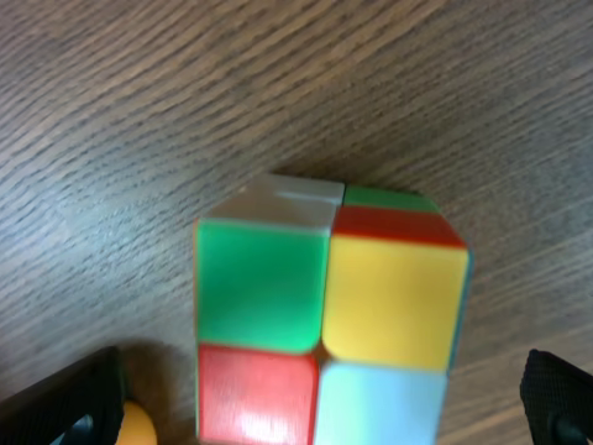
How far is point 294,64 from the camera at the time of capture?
11.3cm

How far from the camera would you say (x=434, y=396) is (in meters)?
0.076

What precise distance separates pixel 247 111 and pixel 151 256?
0.188 feet

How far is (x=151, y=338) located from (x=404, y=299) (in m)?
0.104

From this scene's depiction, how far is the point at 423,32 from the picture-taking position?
10.5 cm

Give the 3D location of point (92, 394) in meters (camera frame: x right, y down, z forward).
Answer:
(-0.041, 0.035, 0.085)

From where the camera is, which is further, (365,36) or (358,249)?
(365,36)

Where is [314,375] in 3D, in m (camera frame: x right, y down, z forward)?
(0.004, 0.030, 0.079)

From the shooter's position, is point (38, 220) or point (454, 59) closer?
point (454, 59)

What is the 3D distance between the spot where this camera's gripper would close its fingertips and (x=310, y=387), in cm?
1.6

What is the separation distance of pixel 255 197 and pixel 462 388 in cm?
9.7

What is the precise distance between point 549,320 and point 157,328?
13.0 cm

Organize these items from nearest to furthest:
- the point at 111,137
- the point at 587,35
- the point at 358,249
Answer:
the point at 358,249, the point at 587,35, the point at 111,137

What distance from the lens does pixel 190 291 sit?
0.136 m

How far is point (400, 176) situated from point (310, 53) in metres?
0.043

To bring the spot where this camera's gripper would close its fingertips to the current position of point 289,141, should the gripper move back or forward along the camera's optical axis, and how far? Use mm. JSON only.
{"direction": "forward", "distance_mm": 24}

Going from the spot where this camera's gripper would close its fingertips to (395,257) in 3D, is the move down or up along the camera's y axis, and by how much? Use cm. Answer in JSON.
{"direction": "up", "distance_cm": 2.8}

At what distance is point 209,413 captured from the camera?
8.5cm

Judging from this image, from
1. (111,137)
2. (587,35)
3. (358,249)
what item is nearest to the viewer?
(358,249)

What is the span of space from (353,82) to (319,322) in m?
0.070

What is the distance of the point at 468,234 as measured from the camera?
0.384ft

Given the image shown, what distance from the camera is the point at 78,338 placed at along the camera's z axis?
0.487 ft

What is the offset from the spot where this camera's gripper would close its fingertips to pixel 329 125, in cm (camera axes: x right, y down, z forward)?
(0.2, -6.3, 2.1)

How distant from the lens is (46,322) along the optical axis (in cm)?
14.9

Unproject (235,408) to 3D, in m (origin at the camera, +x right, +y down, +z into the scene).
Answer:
(-0.012, 0.038, 0.083)

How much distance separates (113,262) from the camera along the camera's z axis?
0.454 ft

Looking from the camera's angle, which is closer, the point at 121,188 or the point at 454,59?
the point at 454,59
